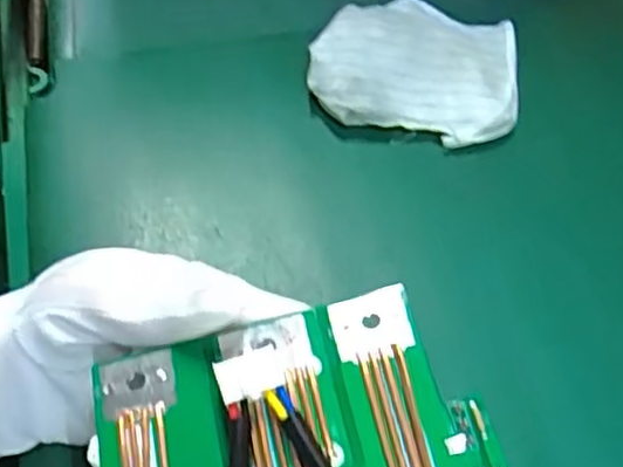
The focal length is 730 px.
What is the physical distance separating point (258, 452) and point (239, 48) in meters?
0.32

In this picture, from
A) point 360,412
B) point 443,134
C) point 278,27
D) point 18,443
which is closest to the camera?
point 360,412

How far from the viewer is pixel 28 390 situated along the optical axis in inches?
11.43

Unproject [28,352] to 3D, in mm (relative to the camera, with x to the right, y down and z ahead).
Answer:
(-106, 45, 277)

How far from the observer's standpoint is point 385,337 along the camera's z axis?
0.26 meters

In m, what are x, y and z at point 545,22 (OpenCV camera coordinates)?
(0.157, -0.142, 0.492)

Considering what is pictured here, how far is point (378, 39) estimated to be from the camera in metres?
0.43

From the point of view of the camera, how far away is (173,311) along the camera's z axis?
0.25 m

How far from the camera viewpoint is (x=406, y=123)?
1.388 ft

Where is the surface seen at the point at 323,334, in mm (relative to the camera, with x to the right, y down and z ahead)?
(4, 35, 254)

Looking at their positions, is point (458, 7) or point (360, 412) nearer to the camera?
point (360, 412)

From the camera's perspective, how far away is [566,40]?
48.2cm

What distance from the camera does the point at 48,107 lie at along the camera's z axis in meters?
0.42

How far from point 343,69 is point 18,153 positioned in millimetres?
258

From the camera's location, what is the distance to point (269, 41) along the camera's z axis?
0.48m

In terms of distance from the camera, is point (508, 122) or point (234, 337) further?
point (508, 122)

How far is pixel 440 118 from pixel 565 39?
123 mm

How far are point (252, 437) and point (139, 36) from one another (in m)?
0.33

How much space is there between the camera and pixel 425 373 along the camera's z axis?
0.814 feet

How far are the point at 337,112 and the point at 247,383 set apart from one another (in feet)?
0.72

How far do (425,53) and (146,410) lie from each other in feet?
0.92

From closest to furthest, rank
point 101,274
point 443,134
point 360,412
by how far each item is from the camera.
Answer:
point 360,412
point 101,274
point 443,134

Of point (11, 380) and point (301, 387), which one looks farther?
point (11, 380)
